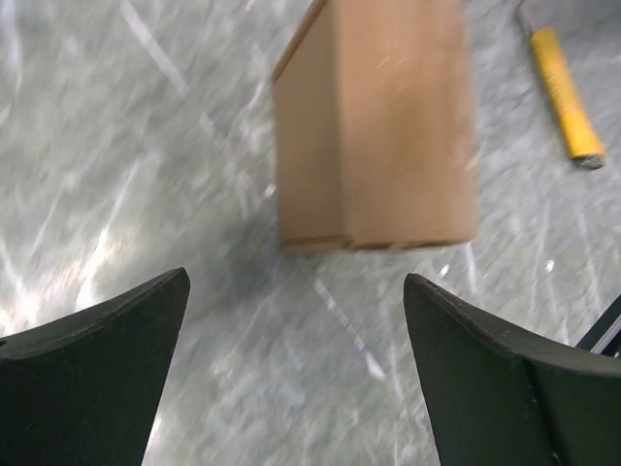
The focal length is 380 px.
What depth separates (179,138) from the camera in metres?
0.226

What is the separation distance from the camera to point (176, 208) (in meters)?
0.225

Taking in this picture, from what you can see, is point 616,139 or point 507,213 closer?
point 507,213

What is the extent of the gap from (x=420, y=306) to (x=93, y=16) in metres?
0.235

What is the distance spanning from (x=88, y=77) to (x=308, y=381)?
0.224m

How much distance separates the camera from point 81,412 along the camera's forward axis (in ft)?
0.267

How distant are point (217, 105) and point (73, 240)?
0.114 meters

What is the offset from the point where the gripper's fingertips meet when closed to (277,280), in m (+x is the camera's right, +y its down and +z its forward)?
(-0.014, 0.011, 0.093)

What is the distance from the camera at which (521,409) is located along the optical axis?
0.066 m

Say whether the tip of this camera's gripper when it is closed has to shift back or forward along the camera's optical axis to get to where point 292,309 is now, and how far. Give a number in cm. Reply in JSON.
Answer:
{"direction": "forward", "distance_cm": 9.6}

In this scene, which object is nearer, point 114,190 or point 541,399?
point 541,399

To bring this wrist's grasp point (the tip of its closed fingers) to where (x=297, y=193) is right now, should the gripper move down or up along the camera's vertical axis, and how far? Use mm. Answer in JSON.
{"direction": "up", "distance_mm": 40}

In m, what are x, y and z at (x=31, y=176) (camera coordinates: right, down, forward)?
(-0.149, -0.032, 0.202)

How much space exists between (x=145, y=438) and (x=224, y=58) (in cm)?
21.2

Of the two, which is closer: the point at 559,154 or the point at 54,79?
the point at 54,79

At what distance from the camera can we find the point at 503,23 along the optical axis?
310 mm

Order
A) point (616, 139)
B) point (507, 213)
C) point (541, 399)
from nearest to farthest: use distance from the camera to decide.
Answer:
point (541, 399)
point (507, 213)
point (616, 139)

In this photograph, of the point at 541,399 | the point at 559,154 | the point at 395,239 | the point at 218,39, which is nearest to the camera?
the point at 541,399

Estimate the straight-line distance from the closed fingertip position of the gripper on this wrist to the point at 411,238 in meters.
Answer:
0.050

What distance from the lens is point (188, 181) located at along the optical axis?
8.95 inches

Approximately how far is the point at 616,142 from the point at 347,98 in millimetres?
336

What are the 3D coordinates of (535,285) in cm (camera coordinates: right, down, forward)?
(18.6, 4.2, 31.0)

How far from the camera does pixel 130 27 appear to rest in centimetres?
22.0

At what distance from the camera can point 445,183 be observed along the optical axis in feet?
0.519

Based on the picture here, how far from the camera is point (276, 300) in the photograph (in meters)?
0.242

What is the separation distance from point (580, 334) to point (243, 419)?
29.2 centimetres

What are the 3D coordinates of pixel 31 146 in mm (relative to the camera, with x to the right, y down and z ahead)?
(-150, -48, 202)
